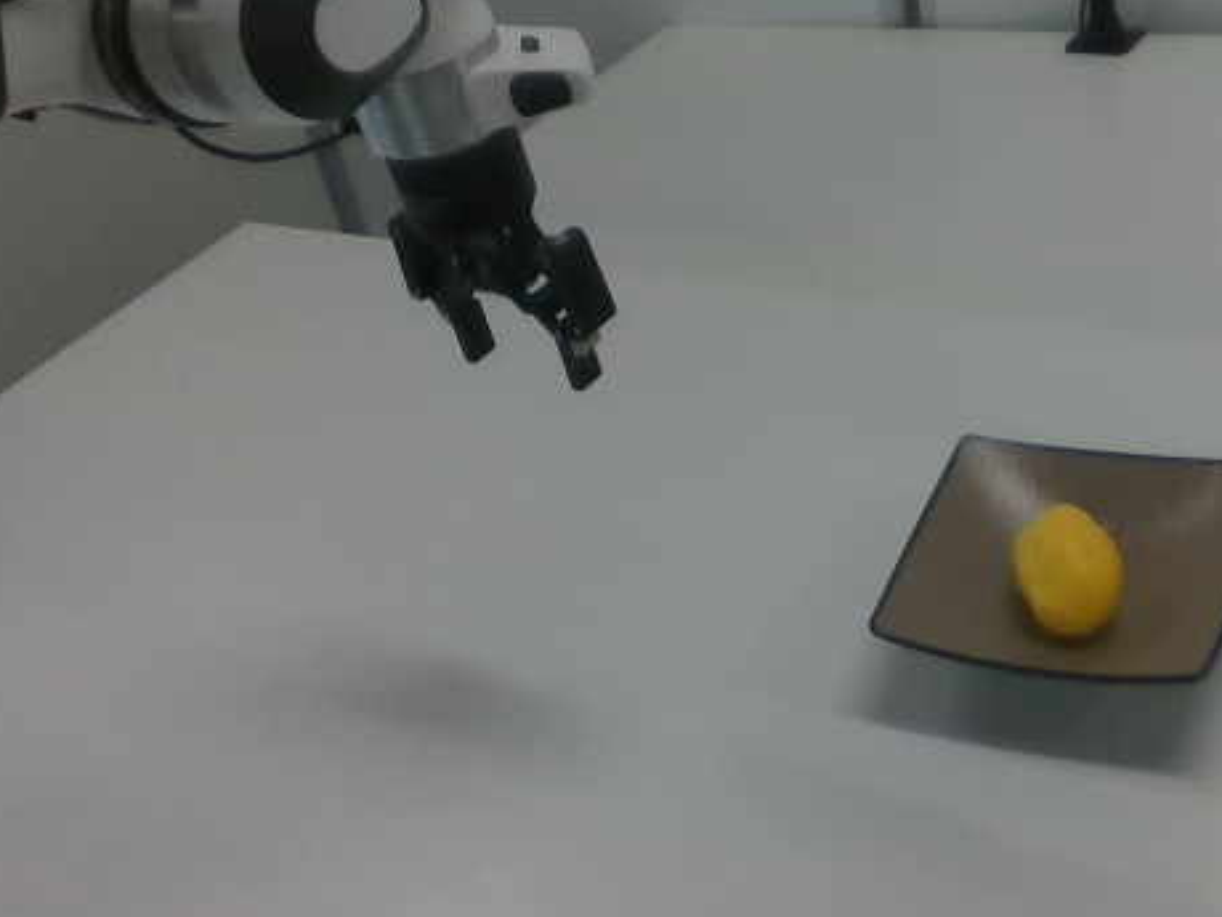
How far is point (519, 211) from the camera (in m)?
0.908
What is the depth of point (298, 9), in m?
0.736
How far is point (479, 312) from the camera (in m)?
1.009
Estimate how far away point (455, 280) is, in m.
0.956
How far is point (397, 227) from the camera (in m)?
0.967
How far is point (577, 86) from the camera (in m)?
0.870
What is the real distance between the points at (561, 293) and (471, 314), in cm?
11.8
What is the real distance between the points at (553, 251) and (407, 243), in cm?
12.5
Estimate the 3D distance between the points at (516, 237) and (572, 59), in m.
0.108
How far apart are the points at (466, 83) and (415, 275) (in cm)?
17.6
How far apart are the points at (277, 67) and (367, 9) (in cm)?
5.4
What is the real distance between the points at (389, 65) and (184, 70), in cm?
9.4
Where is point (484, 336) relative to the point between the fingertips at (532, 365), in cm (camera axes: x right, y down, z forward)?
-3.3, -1.9, 2.2
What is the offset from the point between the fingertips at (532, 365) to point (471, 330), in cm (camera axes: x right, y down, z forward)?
-4.0, -2.2, 1.2
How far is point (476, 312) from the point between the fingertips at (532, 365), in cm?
5.1
